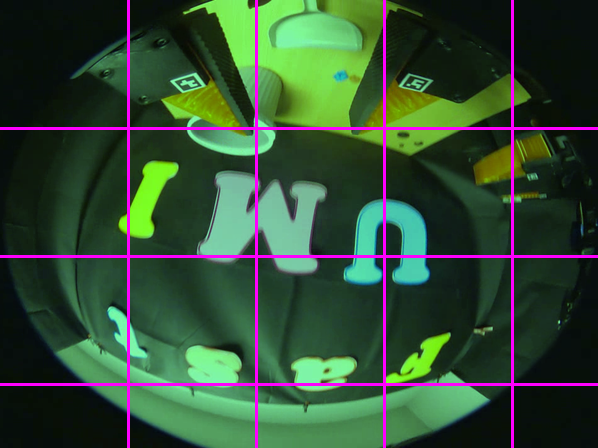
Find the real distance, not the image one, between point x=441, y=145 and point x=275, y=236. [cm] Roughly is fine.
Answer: 86 cm.
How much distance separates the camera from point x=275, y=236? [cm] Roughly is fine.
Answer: 55 cm.
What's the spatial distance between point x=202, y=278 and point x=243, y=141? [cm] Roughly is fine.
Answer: 47 cm.
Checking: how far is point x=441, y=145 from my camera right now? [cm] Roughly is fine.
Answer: 68 cm.
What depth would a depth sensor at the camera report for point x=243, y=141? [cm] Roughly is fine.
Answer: 52 cm.
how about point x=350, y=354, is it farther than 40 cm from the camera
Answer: Yep.
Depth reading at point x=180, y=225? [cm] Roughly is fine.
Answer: 53 cm.
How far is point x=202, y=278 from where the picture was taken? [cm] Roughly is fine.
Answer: 51 cm.
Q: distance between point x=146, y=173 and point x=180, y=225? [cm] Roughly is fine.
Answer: 29 cm.
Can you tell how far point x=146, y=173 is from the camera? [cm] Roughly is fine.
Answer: 55 cm.
